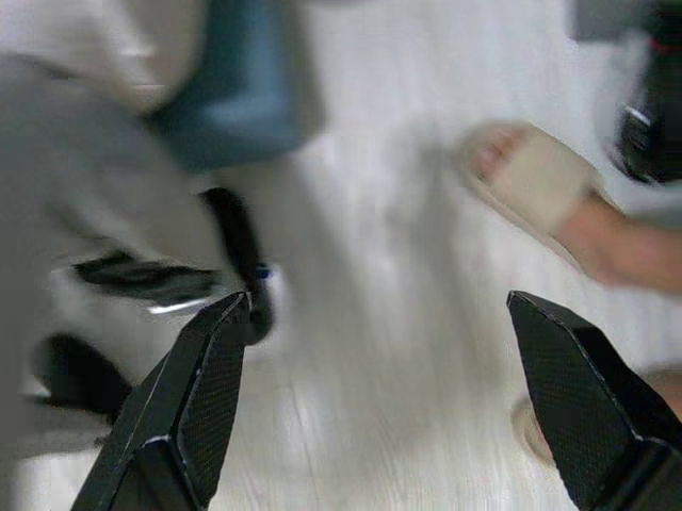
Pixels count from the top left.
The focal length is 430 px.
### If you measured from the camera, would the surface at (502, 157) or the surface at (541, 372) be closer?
the surface at (541, 372)

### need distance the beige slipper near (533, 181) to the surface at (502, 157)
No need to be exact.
approx. 5 centimetres

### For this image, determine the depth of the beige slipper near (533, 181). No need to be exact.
approx. 53 centimetres

